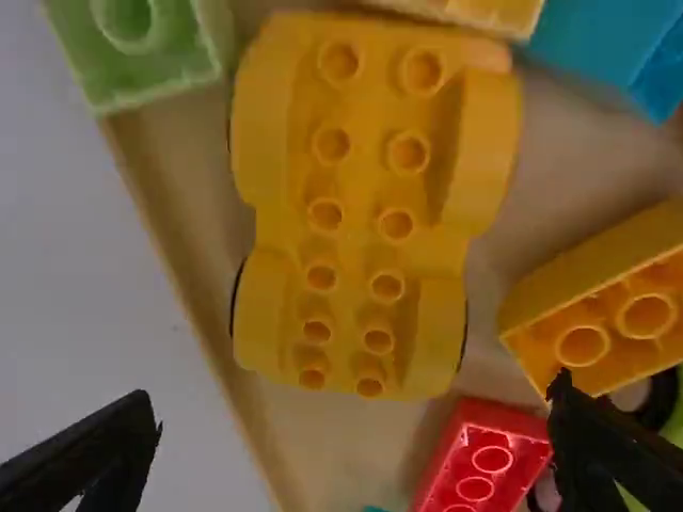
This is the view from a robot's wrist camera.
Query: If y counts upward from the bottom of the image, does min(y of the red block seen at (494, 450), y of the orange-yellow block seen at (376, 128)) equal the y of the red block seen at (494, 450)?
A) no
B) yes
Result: B) yes
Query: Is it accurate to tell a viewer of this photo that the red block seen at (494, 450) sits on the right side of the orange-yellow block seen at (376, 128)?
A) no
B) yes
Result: B) yes
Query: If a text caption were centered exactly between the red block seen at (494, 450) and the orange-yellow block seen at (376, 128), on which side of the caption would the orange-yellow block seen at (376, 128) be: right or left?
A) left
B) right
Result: A) left
